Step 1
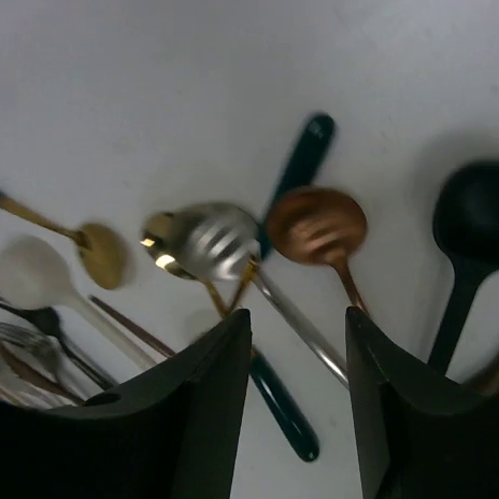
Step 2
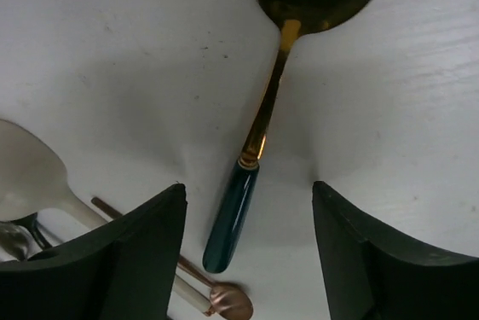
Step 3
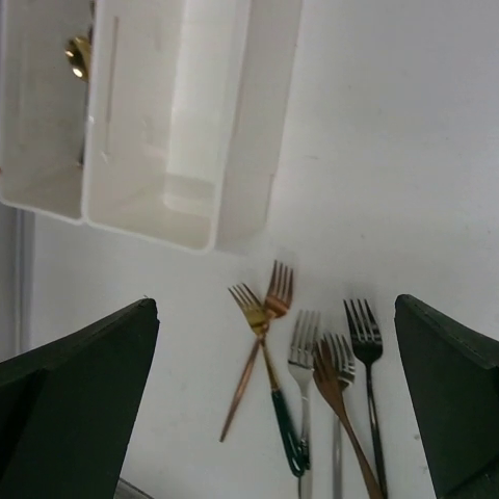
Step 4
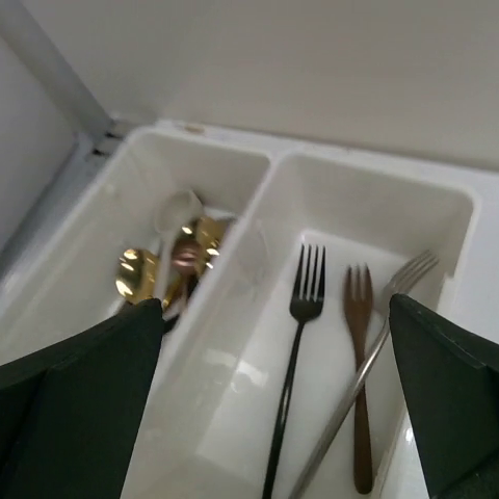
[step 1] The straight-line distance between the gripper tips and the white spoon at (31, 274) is 21.2 centimeters.
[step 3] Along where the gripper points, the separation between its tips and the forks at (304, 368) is 7.4 centimeters.
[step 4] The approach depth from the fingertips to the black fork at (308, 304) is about 9.5 centimeters.
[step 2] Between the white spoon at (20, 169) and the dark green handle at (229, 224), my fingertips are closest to the dark green handle.
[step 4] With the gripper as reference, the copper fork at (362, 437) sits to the right.
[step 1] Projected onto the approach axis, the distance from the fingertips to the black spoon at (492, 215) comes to 4.2 centimeters.
